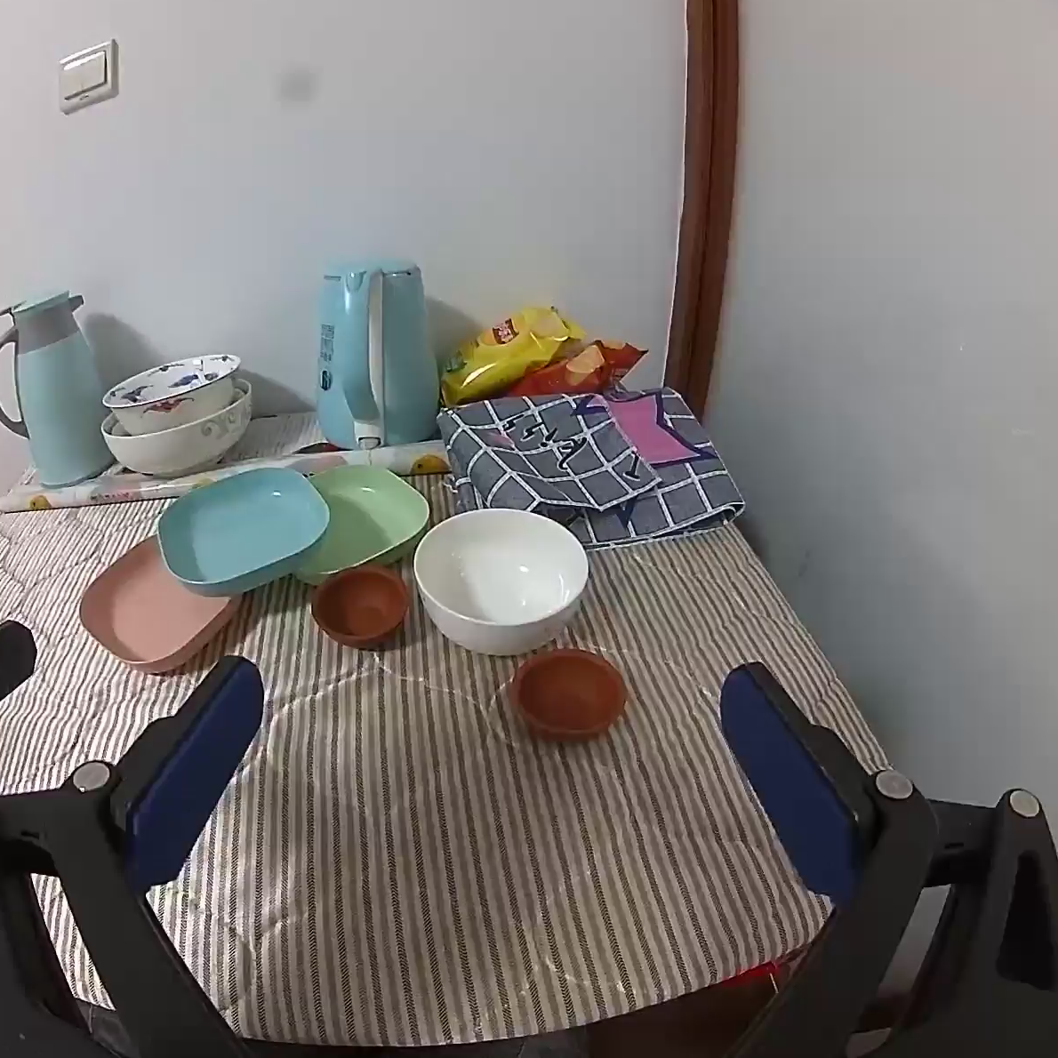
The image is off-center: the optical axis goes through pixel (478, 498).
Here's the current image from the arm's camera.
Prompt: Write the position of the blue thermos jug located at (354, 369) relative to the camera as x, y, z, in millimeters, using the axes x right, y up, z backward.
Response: [-129, 130, -493]

